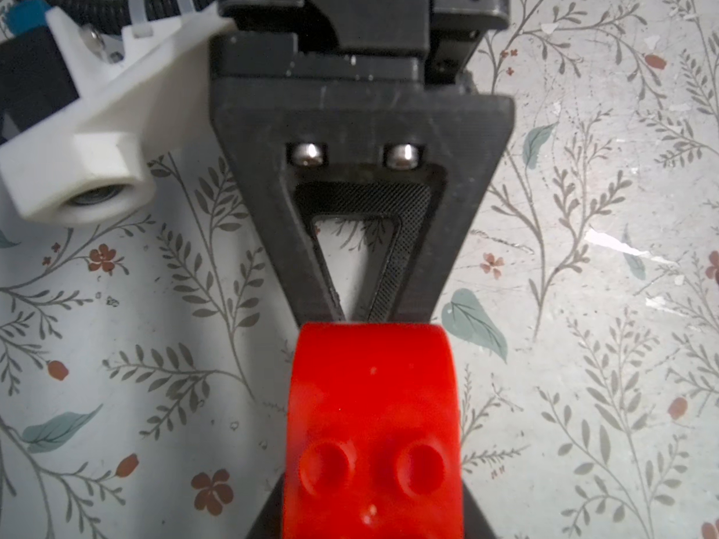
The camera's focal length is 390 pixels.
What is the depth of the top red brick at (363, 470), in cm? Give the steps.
Real size ≈ 3.1 cm
Endpoints: (286, 470), (461, 470)
Size in the image = 461 - 286 = 175 px
Distance from the camera = focal length × real size / size in the image = 390 × 3.1 / 175 = 6.9 cm
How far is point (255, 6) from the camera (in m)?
0.09
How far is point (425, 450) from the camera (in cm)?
7.0
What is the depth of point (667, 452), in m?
0.16
